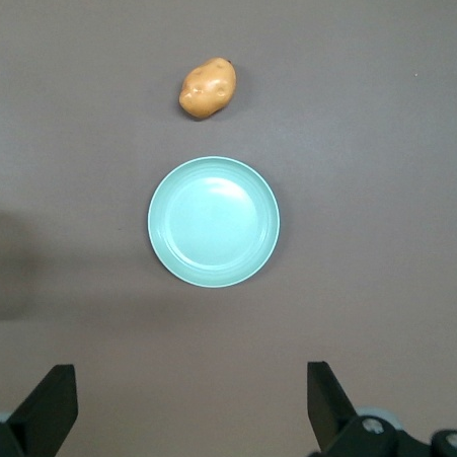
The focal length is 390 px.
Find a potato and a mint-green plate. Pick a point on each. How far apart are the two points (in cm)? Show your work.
Potato: pixel (209, 88), depth: about 54.8 cm
Mint-green plate: pixel (213, 221), depth: about 60.4 cm
Difference across the image: about 18.6 cm
Depth difference = 60.4 - 54.8 = 5.6 cm
Distance = sqrt(difference across the image^2 + depth difference^2) = sqrt(18.6^2 + 5.6^2) = 19.4 cm
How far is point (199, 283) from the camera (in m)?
0.603
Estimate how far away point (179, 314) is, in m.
0.625
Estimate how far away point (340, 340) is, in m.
0.634
